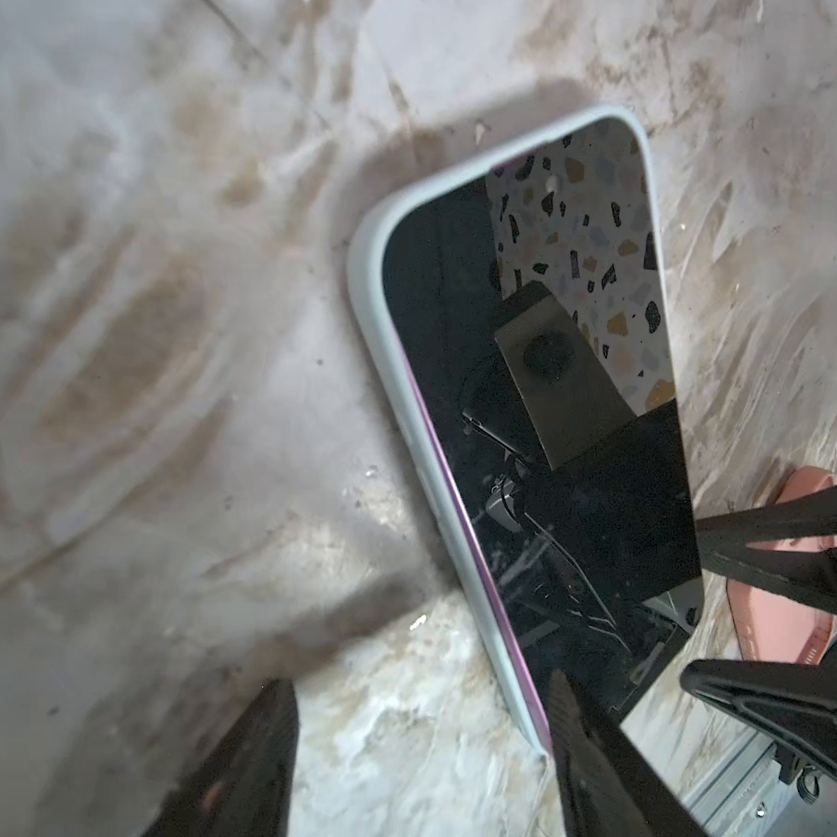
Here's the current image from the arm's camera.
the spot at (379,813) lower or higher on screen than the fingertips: Lower.
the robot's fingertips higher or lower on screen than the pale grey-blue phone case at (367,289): Lower.
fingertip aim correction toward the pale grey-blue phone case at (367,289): Left 0.8 cm, then up 7.3 cm.
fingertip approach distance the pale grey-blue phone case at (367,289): 2.2 cm.
